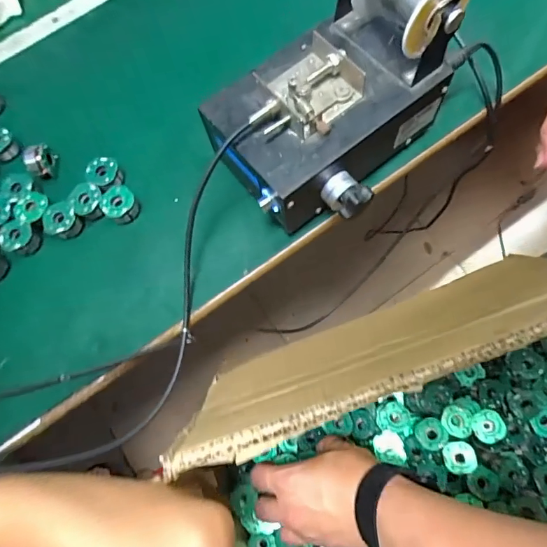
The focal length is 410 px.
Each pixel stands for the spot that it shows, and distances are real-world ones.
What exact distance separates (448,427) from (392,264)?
2.586 feet

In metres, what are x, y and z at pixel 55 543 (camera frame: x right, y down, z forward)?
(-0.128, 0.158, 0.243)

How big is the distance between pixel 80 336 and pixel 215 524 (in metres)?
0.21

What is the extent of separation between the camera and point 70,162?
17.14 inches

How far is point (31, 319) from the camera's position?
0.39 metres

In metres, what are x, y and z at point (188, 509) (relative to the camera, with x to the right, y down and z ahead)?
(-0.054, 0.149, 0.262)

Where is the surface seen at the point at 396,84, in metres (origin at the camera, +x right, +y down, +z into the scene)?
(0.101, -0.154, 0.338)

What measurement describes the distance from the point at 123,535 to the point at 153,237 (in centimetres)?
25.0

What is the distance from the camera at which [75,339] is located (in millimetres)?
374

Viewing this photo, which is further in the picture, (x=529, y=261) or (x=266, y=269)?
(x=529, y=261)

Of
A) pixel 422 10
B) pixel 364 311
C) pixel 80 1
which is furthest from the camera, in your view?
pixel 364 311

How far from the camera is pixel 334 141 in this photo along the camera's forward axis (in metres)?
0.32

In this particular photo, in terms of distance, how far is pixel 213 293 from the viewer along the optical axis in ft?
1.23

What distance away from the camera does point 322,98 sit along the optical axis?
332mm

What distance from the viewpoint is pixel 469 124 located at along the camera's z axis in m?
0.41

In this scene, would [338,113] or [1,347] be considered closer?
[338,113]

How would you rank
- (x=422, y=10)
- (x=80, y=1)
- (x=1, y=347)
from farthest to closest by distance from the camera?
(x=80, y=1) > (x=1, y=347) > (x=422, y=10)

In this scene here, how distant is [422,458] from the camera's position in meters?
0.45

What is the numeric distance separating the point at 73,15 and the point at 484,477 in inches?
28.05

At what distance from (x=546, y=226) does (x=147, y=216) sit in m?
1.15

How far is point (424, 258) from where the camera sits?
1.18m

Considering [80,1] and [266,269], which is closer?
[266,269]
